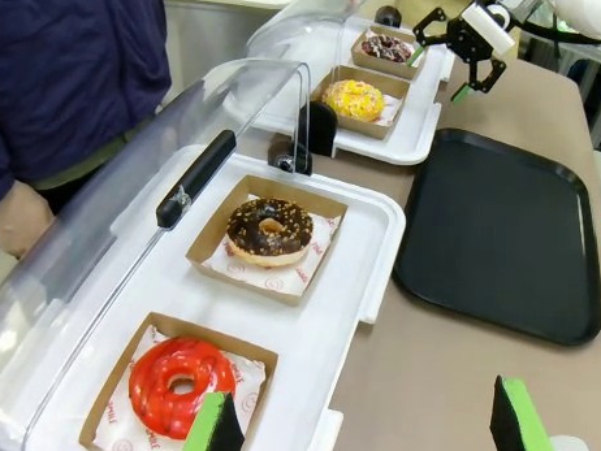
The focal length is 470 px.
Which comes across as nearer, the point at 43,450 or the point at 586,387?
the point at 43,450

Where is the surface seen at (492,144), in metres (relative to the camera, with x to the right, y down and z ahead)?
(0.298, -0.129, 0.689)

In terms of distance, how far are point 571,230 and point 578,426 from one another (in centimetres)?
29.4

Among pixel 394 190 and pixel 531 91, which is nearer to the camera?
pixel 394 190

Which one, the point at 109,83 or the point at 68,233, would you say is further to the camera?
the point at 109,83

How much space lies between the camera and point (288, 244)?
0.49 m

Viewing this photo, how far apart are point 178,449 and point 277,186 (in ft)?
1.04

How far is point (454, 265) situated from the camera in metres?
0.52

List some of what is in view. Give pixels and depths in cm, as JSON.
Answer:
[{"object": "black tray", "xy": [504, 231], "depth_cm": 56.7}]

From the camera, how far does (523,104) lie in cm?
80.3

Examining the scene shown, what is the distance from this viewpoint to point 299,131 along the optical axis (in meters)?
0.55

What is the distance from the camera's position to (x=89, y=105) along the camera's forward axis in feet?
1.94

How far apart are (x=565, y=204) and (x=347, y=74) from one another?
40.9cm

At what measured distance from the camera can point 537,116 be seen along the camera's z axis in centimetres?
78.0

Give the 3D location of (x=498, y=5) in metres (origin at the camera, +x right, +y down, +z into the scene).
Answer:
(0.267, -0.307, 0.562)

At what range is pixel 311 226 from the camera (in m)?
0.52

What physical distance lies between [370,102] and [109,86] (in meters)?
0.38

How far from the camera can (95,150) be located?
2.080 ft
